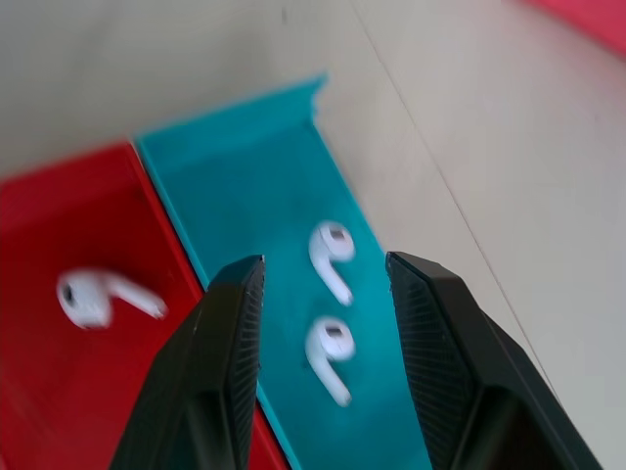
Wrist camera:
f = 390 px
### What's the camera-distance offset of the point at (353, 197) beyond the point at (63, 304)? Use a full sentence.
Compared with the point at (63, 304), the point at (353, 197) is farther from the lens by 0.053 m.

### How far would I have to move to get from the point at (323, 144) to the point at (164, 211) in a straight line? Reply in plain English.
Straight-line distance, the point at (323, 144) to the point at (164, 211): 0.092 m.

### Depth to the point at (292, 122), please. Use a full sentence.
In camera coordinates, the point at (292, 122) has a depth of 0.210 m.

### I'm checking: the point at (154, 183) further than 0.2 m from the camera?
Nope.

### Quick check: how far is the point at (586, 23) from the point at (292, 122)? Use a full sentence.
The Euclidean distance from the point at (586, 23) to the point at (292, 122) measures 0.265 m.

